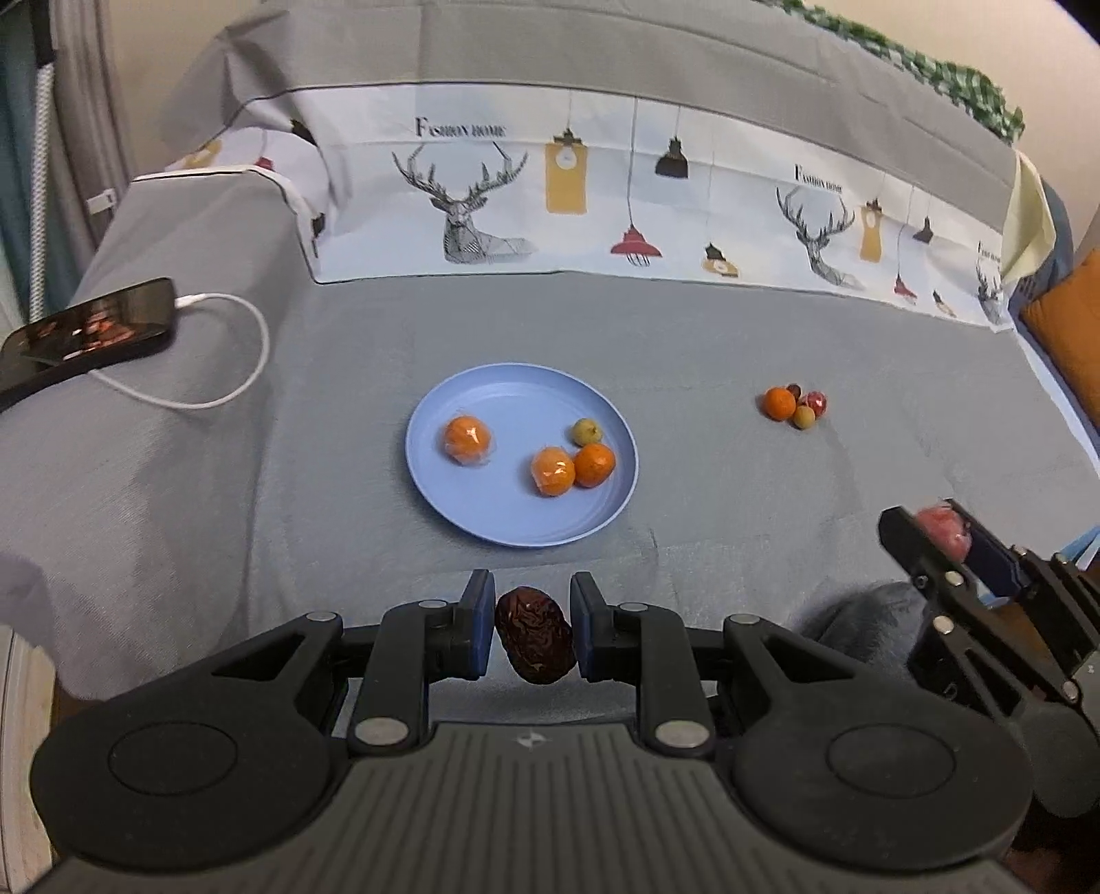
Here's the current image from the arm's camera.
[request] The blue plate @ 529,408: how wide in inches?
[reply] 7.7 in.
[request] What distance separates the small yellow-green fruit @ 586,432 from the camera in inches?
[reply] 17.8 in.
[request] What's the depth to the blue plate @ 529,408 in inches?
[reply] 18.8 in.
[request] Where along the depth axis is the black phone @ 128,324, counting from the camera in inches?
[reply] 10.3 in.
